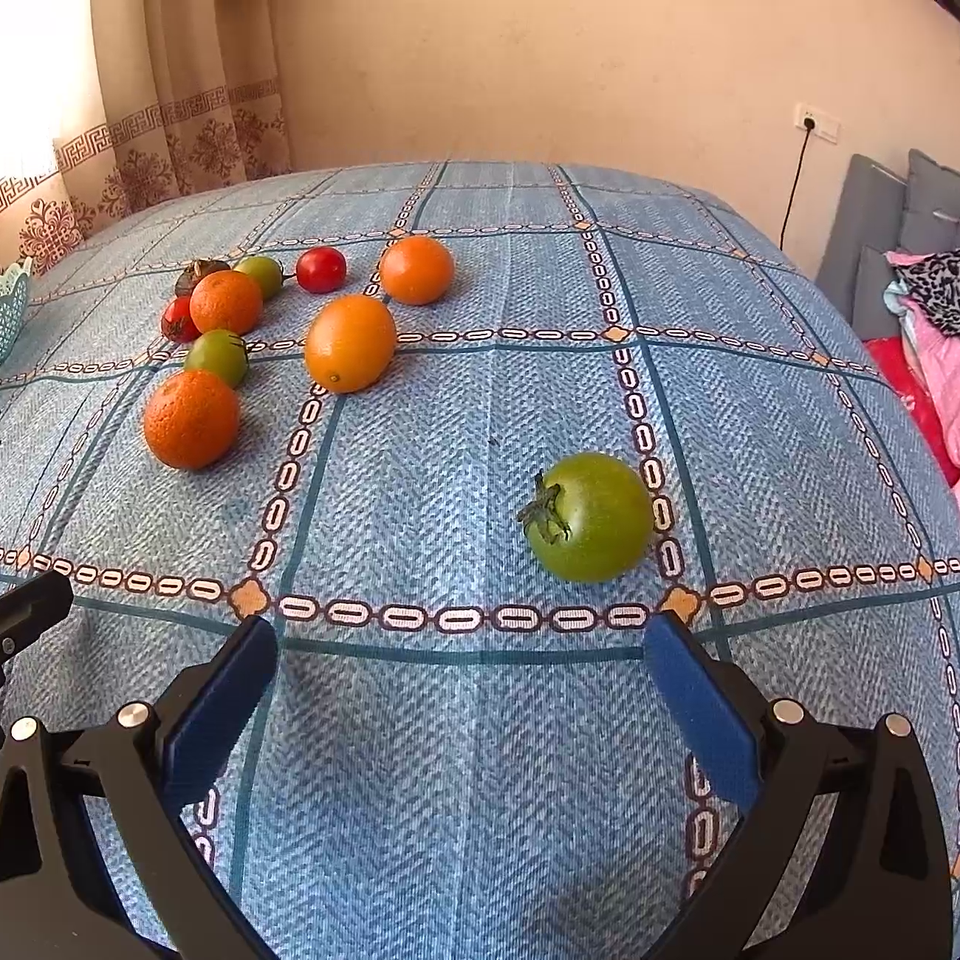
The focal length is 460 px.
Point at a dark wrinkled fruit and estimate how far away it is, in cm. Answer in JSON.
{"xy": [199, 268], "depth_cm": 22.6}
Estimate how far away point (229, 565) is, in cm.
13.2
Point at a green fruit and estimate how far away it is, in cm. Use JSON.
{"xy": [219, 351], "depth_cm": 16.9}
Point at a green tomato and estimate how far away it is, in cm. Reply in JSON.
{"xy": [588, 518], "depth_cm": 10.6}
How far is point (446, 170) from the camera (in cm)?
40.1
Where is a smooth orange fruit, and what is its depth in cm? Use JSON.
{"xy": [190, 414], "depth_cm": 13.9}
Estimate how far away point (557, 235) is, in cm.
26.2
